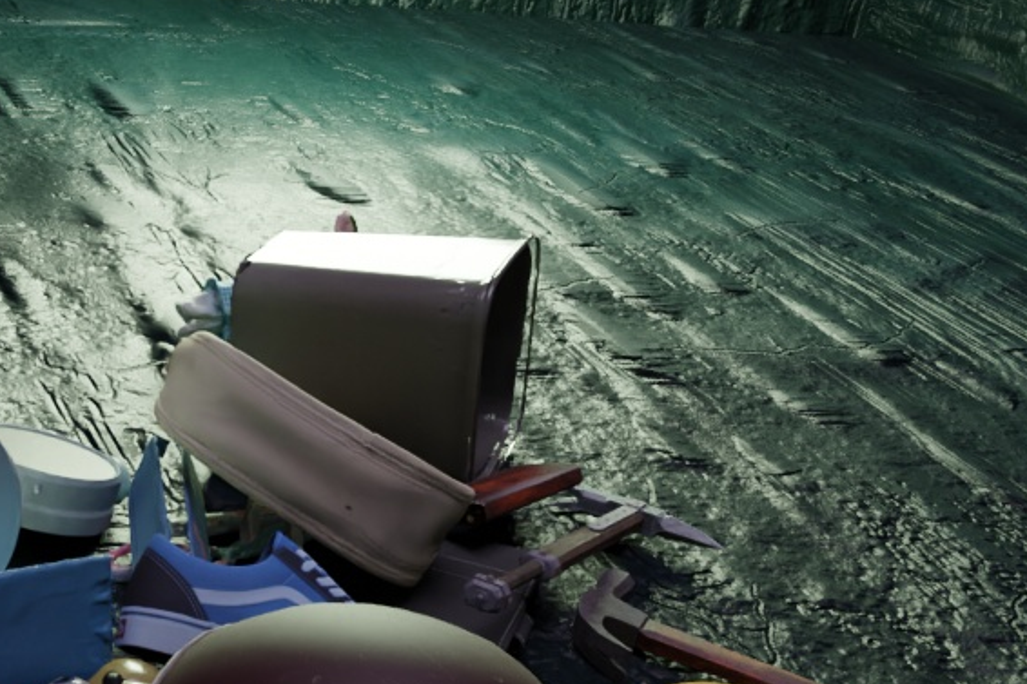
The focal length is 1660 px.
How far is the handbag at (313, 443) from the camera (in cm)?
119.9
